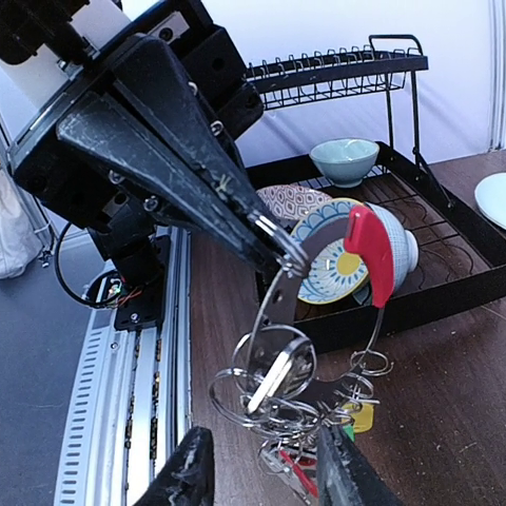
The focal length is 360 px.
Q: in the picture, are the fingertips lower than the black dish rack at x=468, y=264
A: yes
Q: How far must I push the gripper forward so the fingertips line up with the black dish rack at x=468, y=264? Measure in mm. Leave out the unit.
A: 291
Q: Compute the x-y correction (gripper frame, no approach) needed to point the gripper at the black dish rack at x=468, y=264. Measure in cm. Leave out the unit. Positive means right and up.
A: (26, -8)
